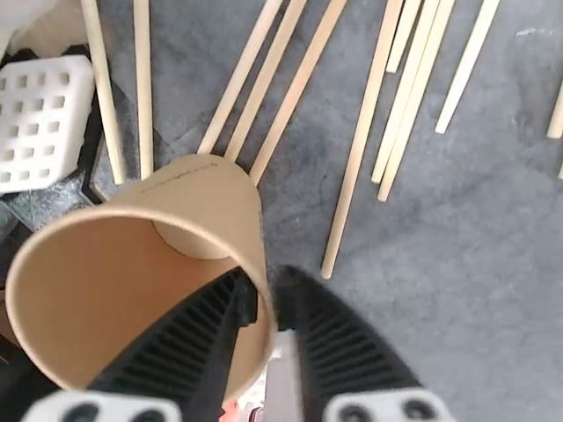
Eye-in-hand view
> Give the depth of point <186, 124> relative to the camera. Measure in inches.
7.3 inches.
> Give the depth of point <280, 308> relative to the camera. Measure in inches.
4.6 inches.
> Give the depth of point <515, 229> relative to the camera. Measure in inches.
8.0 inches.
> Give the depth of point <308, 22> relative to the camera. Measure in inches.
6.7 inches.
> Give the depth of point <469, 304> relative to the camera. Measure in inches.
8.7 inches.
